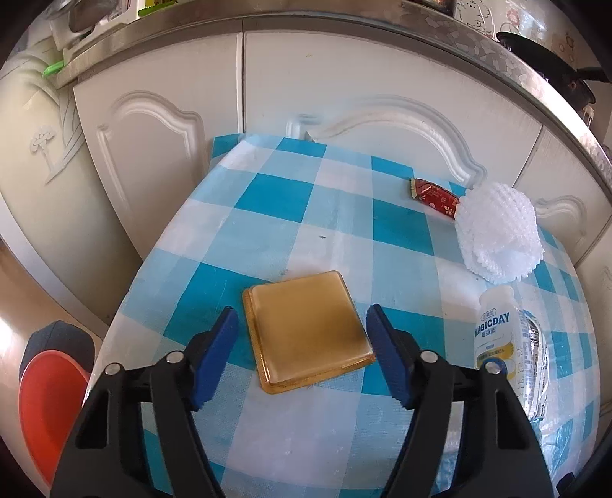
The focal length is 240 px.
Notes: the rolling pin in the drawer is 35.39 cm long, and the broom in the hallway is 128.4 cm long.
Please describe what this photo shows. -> A gripper with blue-padded fingers is held over a table covered in a blue and white checked cloth, with a flat gold square item between its fingers. To the right are a red wrapper, a fluffy white mesh object and a container labelled MAGICDAY. White cabinets under a curved counter stand behind the table.
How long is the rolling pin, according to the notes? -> 35.39 cm
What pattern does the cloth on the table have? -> It has blue and white checks.
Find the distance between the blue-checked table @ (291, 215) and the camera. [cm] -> Roughly 18.3 cm.
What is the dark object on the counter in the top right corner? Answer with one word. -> Pan
